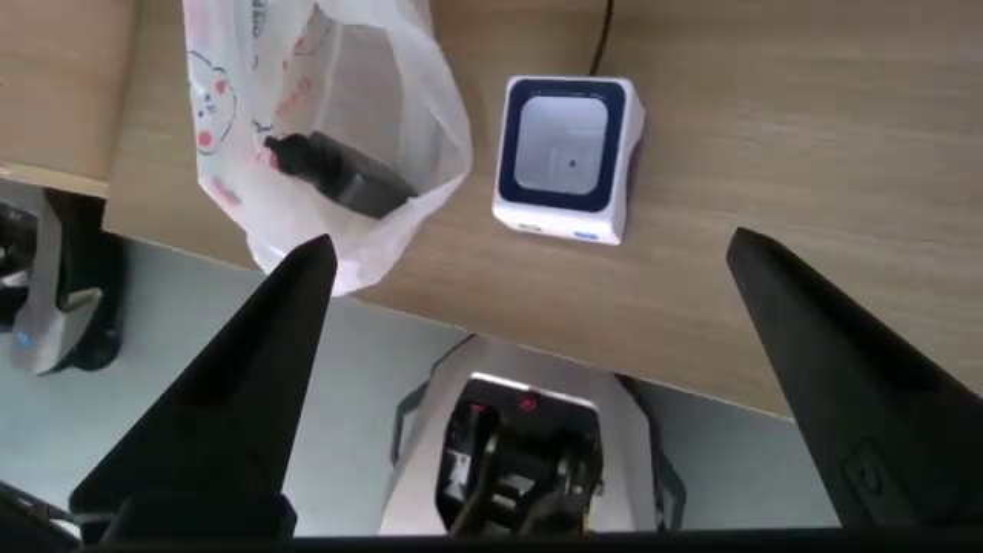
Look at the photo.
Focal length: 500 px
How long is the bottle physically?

0.112 metres

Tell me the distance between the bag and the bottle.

0.120 metres

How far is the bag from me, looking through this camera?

0.402 metres

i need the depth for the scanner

0.356 metres

